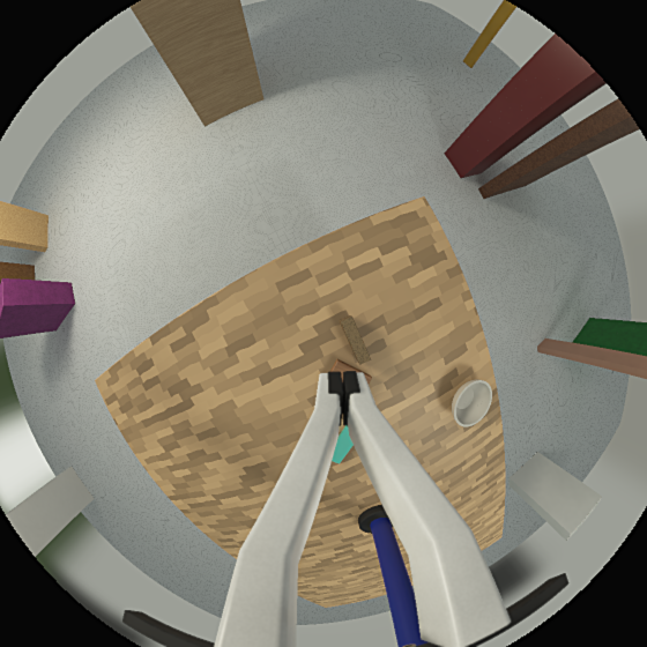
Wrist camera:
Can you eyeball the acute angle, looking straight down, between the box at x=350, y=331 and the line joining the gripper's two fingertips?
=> 66 deg
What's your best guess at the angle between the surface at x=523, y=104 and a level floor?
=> 90 deg
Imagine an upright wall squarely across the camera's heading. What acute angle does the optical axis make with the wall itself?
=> 4 deg
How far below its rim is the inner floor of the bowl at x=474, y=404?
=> 30 millimeters
